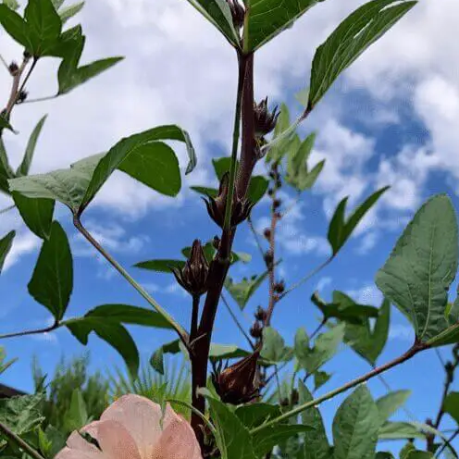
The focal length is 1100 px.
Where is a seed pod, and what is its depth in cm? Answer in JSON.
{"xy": [239, 380], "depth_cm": 58.3}
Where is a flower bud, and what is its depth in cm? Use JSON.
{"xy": [193, 271], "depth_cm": 57.6}
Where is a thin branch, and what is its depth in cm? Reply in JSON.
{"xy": [347, 386], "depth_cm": 59.2}
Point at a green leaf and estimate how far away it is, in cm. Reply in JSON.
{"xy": [424, 267], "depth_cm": 65.9}
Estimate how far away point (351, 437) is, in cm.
72.4
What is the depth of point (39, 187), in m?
0.640
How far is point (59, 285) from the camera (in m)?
0.872
